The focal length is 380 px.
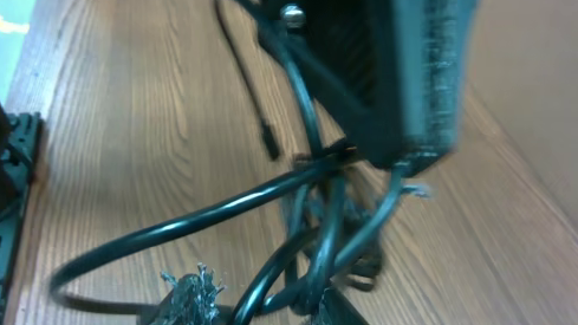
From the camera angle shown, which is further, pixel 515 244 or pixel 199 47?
pixel 199 47

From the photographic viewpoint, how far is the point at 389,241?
51.4 cm

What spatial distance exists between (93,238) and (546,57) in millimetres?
699

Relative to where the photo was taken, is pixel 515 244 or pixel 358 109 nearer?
pixel 358 109

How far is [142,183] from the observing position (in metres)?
0.502

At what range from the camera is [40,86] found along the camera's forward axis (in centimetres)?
57.4

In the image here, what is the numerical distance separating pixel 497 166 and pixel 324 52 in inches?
24.07

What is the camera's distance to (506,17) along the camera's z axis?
67.2 cm

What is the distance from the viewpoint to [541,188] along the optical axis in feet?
2.040

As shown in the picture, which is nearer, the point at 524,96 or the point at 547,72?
the point at 547,72

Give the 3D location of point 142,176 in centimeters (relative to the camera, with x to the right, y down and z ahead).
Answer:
(-19.9, 1.9, 50.9)

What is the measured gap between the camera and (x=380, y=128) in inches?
3.75

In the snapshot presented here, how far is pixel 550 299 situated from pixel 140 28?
2.519 feet

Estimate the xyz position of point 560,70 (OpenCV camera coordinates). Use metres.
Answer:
(0.405, -0.138, 0.592)

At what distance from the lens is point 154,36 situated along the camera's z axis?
69.3 centimetres

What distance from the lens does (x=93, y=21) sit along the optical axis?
68.9 centimetres

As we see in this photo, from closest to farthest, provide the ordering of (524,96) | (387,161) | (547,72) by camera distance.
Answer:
(387,161)
(547,72)
(524,96)

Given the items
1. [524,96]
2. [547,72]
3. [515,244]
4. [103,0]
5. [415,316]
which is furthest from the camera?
[103,0]

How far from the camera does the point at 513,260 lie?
53.1 centimetres

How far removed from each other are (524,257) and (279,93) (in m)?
0.430

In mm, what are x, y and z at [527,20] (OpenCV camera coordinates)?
(384, -229, 634)

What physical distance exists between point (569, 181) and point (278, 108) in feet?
1.481

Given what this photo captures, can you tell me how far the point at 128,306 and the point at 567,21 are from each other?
0.705 meters
